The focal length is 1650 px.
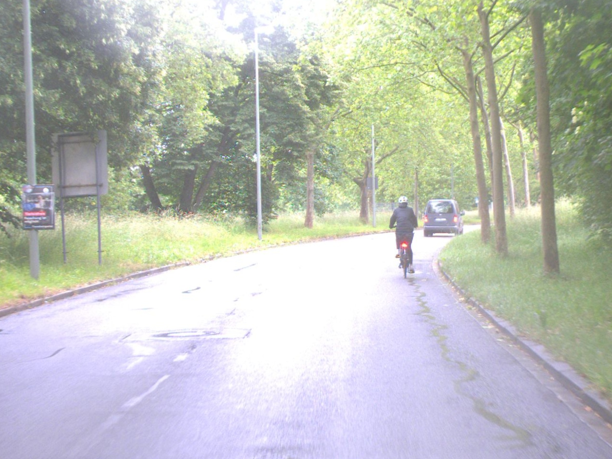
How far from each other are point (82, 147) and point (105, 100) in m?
1.69

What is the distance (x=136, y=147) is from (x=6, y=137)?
4.64 meters

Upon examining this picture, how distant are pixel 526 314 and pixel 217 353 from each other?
462cm

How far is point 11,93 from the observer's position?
140ft

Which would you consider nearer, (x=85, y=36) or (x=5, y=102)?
(x=5, y=102)

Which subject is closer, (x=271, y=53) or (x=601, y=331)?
(x=601, y=331)

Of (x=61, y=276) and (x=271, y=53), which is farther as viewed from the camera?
(x=271, y=53)

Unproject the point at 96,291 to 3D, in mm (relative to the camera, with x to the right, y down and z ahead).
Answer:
(-3973, 1170, 31361)

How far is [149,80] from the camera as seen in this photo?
3869cm

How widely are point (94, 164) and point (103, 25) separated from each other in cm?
331

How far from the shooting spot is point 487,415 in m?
12.5

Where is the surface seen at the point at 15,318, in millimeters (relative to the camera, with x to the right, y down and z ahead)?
(-4317, 1324, 24601)

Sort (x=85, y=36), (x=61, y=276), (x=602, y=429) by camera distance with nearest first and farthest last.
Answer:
(x=602, y=429)
(x=61, y=276)
(x=85, y=36)

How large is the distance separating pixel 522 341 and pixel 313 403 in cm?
616

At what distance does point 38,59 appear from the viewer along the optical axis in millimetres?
36633

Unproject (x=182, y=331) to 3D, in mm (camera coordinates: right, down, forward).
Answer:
(-1540, 1261, 20606)

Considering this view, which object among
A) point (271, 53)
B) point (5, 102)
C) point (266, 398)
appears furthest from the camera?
point (271, 53)

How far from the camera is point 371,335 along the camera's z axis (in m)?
19.5

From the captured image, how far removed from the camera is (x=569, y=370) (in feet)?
49.1

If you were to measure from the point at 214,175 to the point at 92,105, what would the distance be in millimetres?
41696

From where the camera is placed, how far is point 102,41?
37336 mm

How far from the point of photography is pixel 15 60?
36.4 metres

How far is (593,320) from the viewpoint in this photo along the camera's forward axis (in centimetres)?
1862
